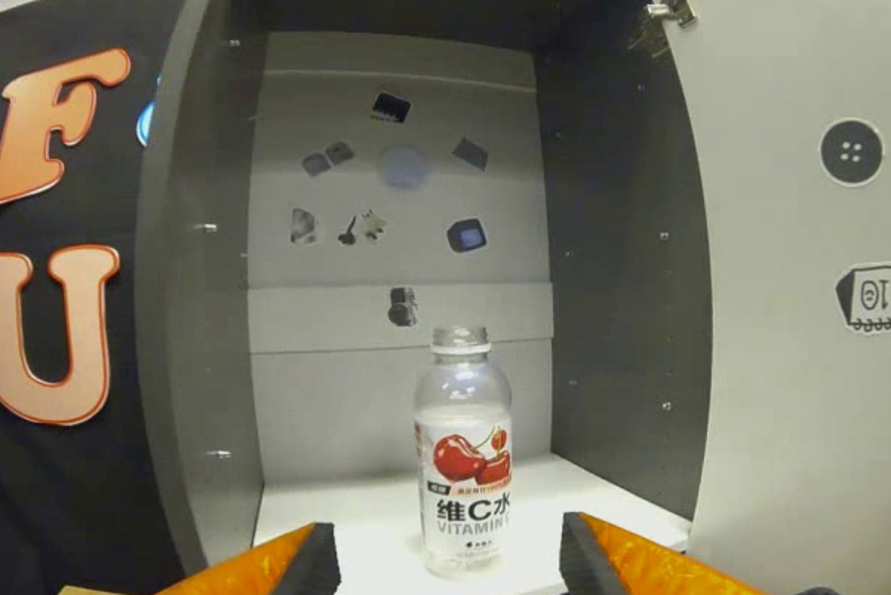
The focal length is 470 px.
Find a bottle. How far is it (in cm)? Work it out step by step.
Position in the image: (464, 399)
Edge pixels: (418, 453), (512, 450)
Size in pixels = √((512 - 418)² + (453 - 450)²) = 94 px
Actual size ≈ 5.9 cm
Distance = focal length × actual size / size in pixels = 470 × 5.9 / 94 = 29.5 cm
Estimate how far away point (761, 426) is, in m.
0.248
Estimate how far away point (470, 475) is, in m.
0.276
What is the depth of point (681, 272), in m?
0.342
